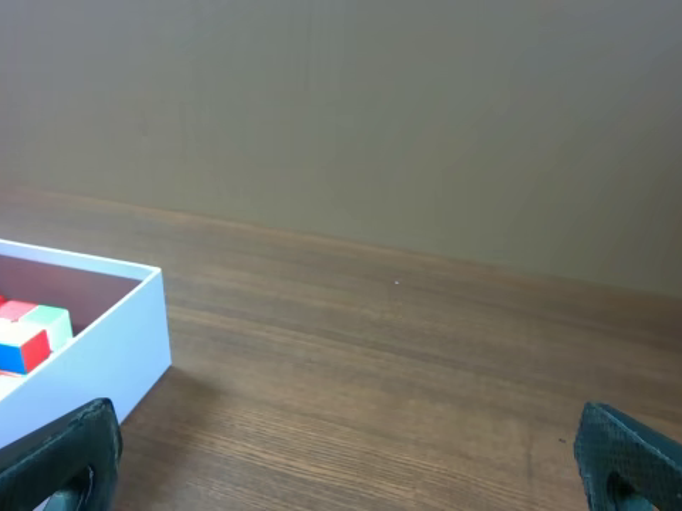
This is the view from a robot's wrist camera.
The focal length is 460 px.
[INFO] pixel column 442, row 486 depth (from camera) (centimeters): 30
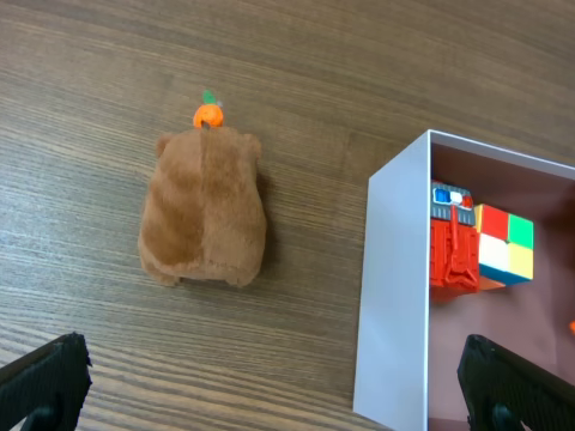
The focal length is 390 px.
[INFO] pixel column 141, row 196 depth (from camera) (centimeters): 29
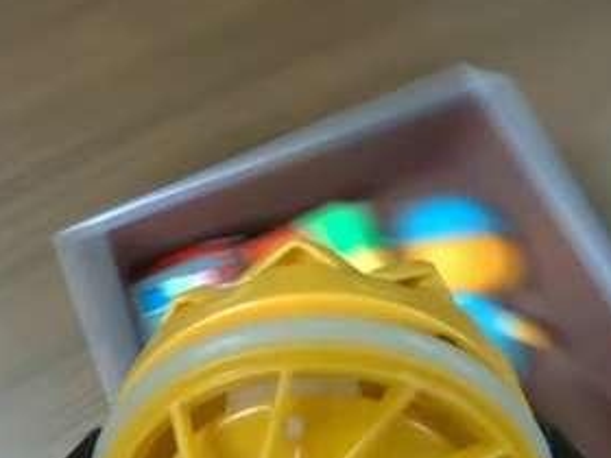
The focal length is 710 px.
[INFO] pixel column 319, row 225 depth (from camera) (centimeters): 33
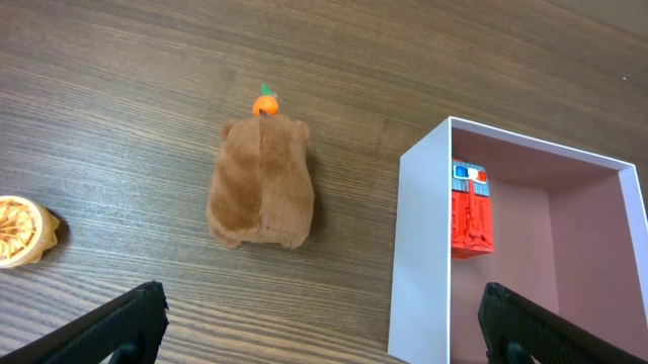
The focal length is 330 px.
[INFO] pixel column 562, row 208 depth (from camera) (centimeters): 35
